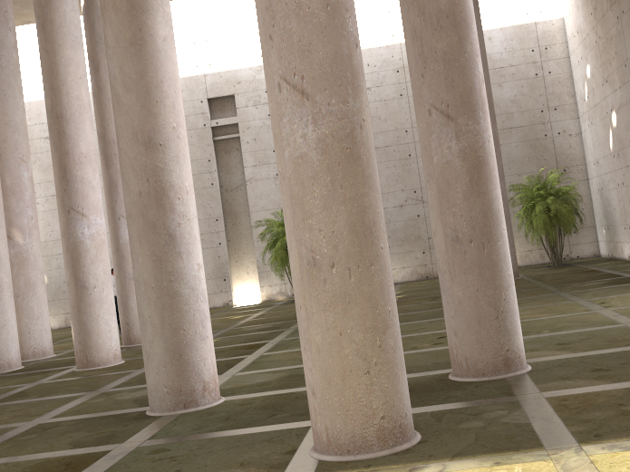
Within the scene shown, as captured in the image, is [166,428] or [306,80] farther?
[166,428]

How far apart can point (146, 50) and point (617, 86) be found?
15927 millimetres

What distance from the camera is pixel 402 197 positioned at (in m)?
27.5

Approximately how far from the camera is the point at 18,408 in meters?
11.2

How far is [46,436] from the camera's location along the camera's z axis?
28.9 ft

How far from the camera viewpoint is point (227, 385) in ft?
34.3

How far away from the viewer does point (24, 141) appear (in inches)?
728

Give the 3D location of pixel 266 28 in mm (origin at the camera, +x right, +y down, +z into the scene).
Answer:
(-382, -1622, 6238)

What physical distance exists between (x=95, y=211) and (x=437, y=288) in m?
11.0

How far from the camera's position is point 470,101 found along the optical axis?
8341mm

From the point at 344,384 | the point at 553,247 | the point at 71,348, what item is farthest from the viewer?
the point at 553,247

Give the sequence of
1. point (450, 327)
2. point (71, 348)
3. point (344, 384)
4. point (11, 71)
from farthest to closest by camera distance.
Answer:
point (71, 348), point (11, 71), point (450, 327), point (344, 384)

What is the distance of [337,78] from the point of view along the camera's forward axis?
6087mm

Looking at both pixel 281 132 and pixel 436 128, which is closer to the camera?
pixel 281 132

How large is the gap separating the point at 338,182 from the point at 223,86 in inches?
909

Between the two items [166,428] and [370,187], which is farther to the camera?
[166,428]

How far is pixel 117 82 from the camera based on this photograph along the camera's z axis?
9.14m

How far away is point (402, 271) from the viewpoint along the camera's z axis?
27515 mm

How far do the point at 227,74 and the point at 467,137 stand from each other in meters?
21.1

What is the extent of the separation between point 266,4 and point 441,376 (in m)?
4.62

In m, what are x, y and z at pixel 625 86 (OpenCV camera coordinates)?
(8.11, -3.90, 20.45)

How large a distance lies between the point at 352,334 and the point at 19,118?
14622 mm

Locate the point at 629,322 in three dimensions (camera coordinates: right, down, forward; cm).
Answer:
(430, 118, 1085)
